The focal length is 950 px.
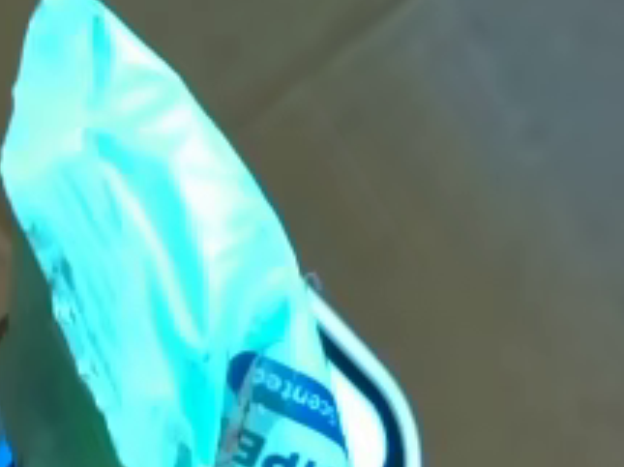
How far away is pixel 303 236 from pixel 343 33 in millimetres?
58

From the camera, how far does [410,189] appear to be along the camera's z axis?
26.0 centimetres

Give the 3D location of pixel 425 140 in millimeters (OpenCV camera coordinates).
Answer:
(28, -24, 255)

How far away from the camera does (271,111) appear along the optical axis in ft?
0.857

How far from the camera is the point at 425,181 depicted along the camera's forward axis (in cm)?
25.8

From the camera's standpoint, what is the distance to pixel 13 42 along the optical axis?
0.891 feet

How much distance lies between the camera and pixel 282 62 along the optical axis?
0.256m

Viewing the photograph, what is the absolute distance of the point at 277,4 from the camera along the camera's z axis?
0.251 meters

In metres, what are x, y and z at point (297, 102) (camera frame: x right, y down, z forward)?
(-0.005, -0.035, 0.259)

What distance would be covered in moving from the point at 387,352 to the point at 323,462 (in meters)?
0.178

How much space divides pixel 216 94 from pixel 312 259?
2.13 inches

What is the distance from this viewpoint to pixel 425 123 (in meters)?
0.253

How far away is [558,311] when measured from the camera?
10.33 inches

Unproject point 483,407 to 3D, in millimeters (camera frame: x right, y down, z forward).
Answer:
(45, 48, 276)

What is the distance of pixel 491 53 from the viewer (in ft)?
0.800

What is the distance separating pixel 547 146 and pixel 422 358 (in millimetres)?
68
